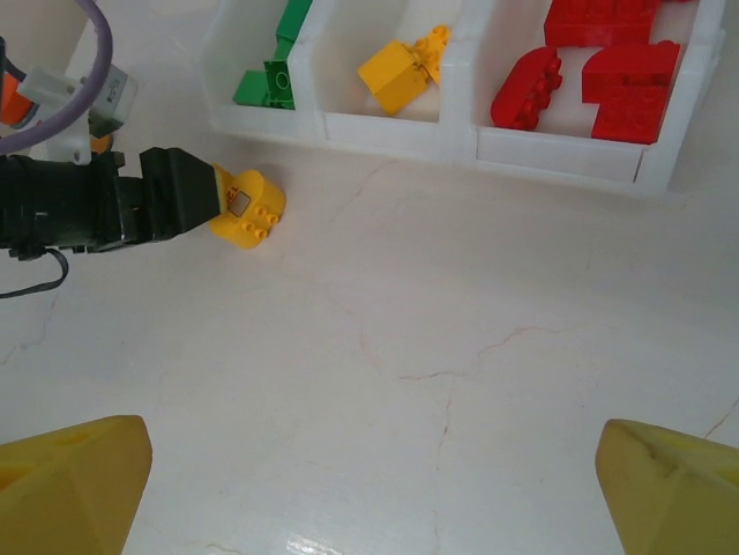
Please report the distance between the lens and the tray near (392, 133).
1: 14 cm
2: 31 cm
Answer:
2
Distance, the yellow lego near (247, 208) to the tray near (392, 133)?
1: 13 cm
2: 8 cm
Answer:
1
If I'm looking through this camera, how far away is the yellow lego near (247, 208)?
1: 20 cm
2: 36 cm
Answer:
2
